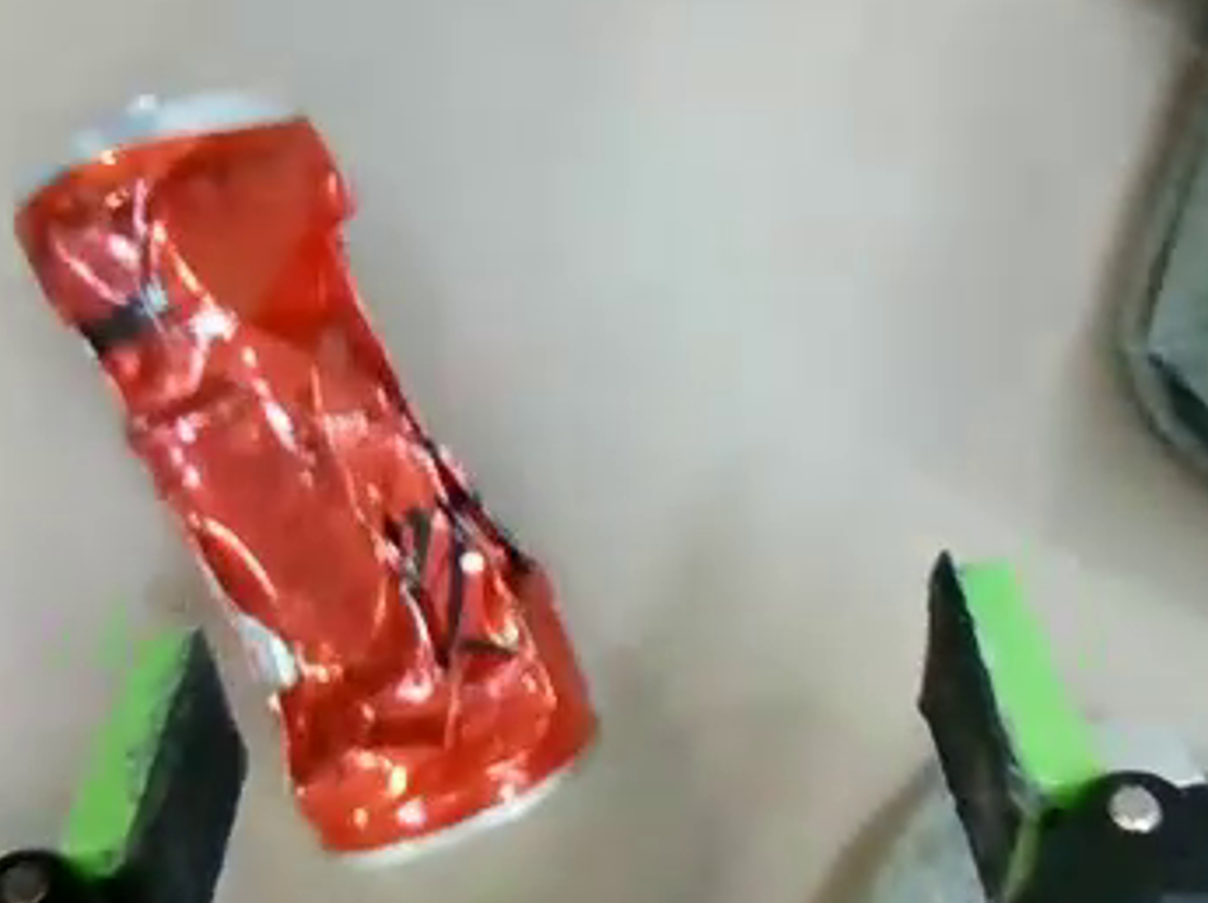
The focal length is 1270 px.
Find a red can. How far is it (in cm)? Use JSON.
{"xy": [316, 488], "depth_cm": 19.7}
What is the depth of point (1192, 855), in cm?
9.0
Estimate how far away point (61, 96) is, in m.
0.234
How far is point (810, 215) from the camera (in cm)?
24.3
